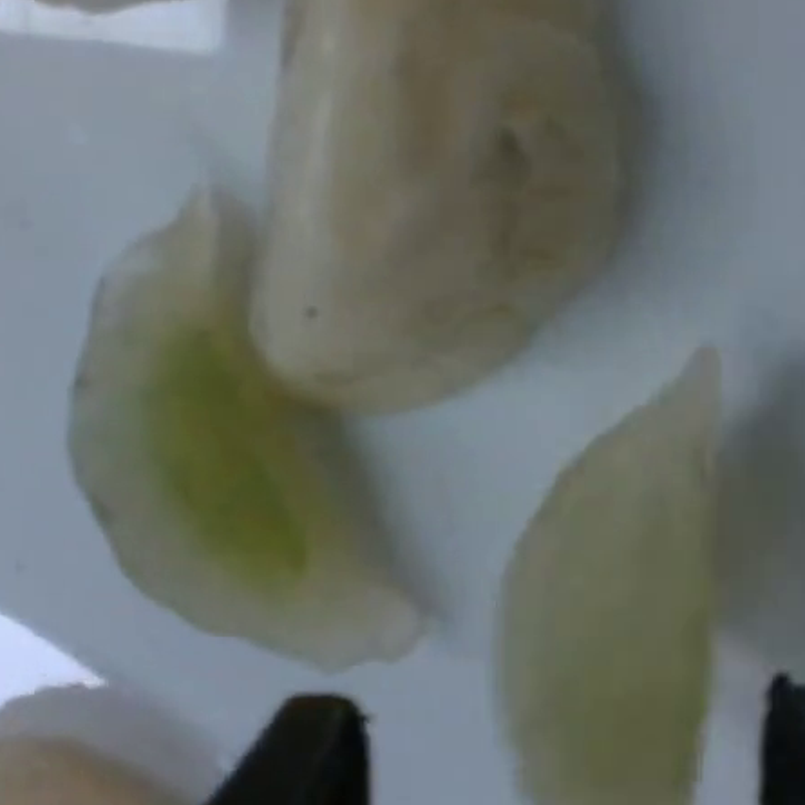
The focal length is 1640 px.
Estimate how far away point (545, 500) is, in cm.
16.1
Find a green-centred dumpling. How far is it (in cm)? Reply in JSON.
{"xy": [207, 471], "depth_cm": 15.8}
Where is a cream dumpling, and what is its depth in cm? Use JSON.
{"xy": [442, 109], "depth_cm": 14.5}
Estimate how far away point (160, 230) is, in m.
0.164
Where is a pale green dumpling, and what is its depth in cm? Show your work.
Pixel: (614, 615)
Edge pixels: (498, 633), (711, 644)
Span in the image = √((711 - 498)² + (644 - 633)²) = 213 px
Physical span ≈ 2.1 cm
Depth = focal length × physical span / span in the image = 1640 × 2.1 / 213 = 16.2 cm
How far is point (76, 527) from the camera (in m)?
0.176
